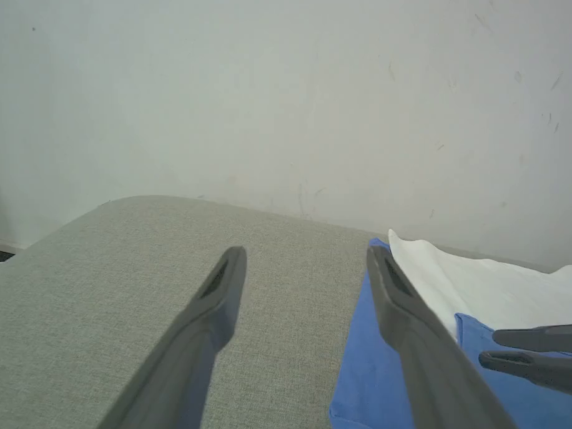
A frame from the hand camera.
Give me the range from the camera to the spot at <94, 54>. (Unit: cm)
Answer: The spot at <94, 54> sits about 56.8 centimetres away.
distance camera the spot at <125, 369>
(Unit: cm)
Answer: The spot at <125, 369> sits about 23.4 centimetres away.
Kindly provide the distance between the garment seen at <500, 287> and the spot at <94, 54>. (Unit: cm)
Answer: Roughly 73.5 centimetres.
Is the gap between the camera and the garment seen at <500, 287> smaller than 50 centimetres?
Answer: Yes.
